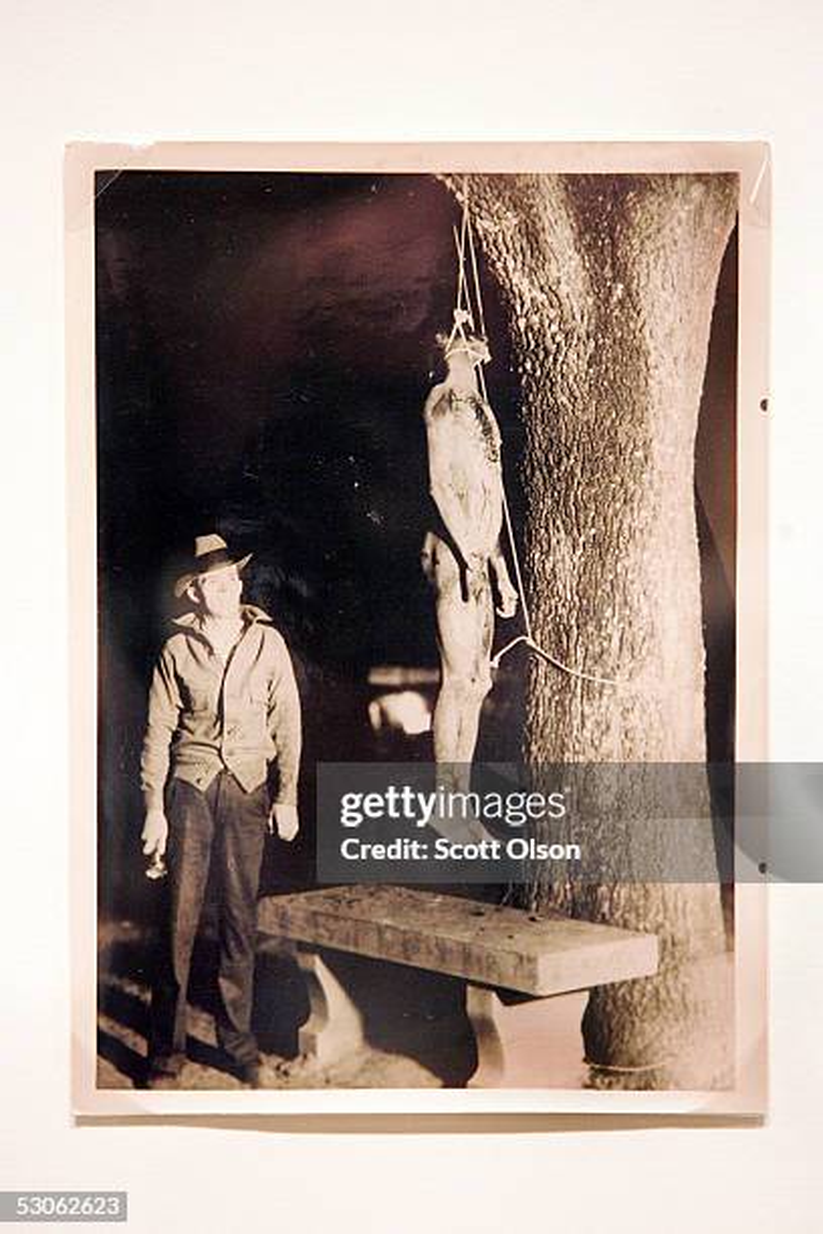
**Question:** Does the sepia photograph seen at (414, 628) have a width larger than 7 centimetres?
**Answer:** Yes

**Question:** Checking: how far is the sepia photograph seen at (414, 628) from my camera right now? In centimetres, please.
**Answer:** 37.3 centimetres

